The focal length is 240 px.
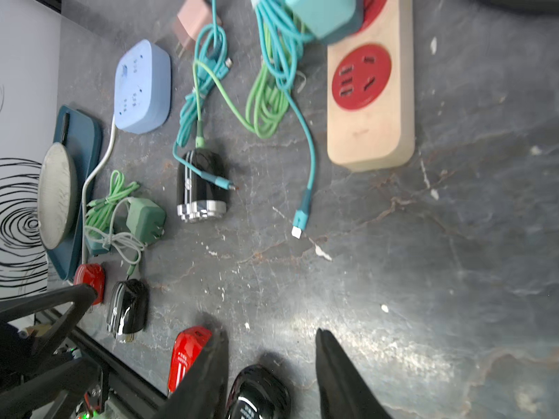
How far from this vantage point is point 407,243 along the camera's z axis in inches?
6.25

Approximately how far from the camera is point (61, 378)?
117 millimetres

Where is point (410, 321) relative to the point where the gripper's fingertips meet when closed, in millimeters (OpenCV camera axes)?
(88, 18, 61)

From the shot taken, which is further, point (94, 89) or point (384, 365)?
point (94, 89)

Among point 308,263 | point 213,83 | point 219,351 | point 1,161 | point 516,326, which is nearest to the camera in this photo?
point 219,351

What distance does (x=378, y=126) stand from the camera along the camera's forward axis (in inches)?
5.51

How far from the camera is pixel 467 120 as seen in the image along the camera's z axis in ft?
0.476

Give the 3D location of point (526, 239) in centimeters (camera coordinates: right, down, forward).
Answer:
(13.2, 1.5, 13.0)

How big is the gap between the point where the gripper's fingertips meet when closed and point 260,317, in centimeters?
13.2

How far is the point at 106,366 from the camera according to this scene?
0.365 metres

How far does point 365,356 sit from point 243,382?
0.336ft

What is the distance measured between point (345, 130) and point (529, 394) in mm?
165

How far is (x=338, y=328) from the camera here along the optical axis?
18.1cm

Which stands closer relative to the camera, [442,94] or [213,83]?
[442,94]

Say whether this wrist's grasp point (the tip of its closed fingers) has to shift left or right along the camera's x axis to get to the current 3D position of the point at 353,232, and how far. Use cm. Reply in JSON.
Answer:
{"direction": "right", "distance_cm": 5.8}

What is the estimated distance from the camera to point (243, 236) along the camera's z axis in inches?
9.15

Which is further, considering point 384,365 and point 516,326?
point 384,365

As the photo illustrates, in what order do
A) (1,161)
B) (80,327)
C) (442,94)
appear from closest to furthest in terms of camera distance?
(442,94) < (80,327) < (1,161)

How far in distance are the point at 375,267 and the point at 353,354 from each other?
0.063m

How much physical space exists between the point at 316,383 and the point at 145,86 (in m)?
0.349

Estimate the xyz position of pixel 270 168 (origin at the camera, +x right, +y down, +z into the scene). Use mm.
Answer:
(-9, -36, 219)

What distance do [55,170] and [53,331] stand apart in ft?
1.515

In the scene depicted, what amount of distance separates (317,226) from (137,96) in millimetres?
277

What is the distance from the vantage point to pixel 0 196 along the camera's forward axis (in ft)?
1.726

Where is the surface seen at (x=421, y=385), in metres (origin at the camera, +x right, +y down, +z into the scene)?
(0.090, 0.104, 0.152)

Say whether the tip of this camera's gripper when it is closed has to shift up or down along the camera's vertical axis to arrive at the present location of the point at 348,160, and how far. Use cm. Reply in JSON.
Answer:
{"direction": "up", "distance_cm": 8.0}

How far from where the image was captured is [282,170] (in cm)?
21.2
